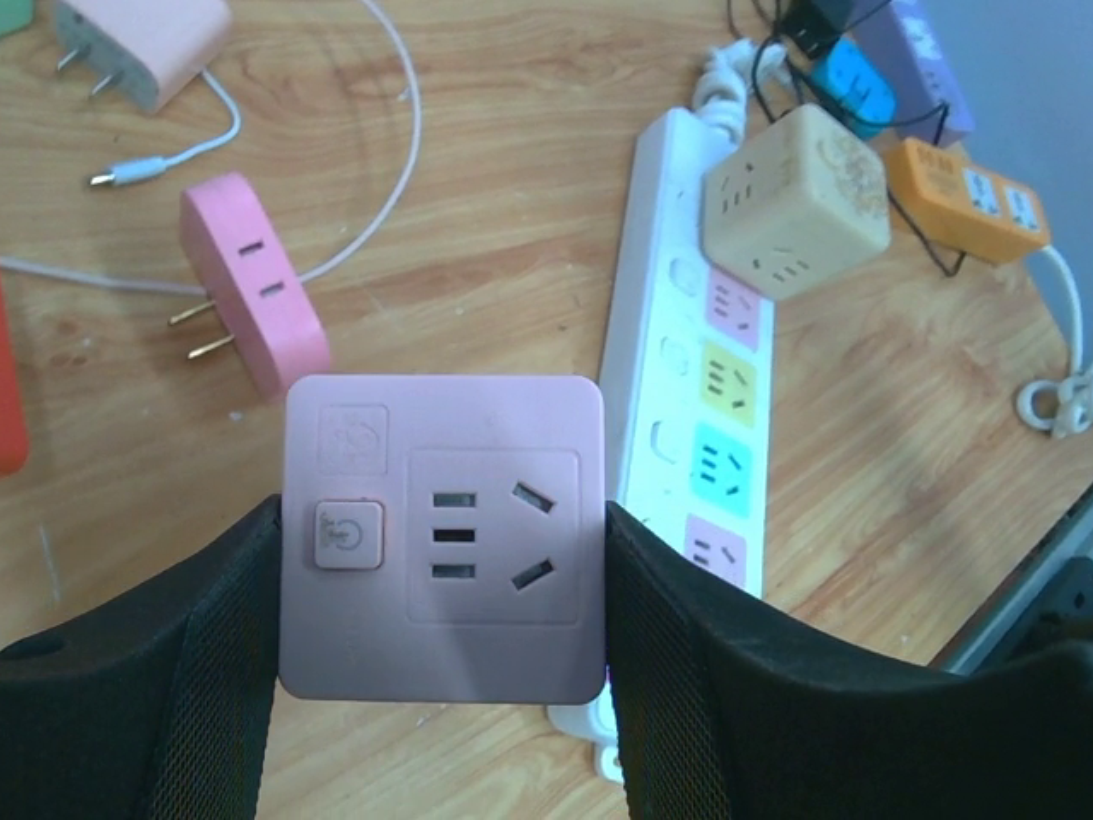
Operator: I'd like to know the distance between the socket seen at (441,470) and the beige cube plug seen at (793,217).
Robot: 0.244 metres
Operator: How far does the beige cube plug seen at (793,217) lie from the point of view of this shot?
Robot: 0.305 metres
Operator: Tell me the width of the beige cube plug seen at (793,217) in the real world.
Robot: 0.084 metres
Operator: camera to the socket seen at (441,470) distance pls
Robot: 0.131 metres
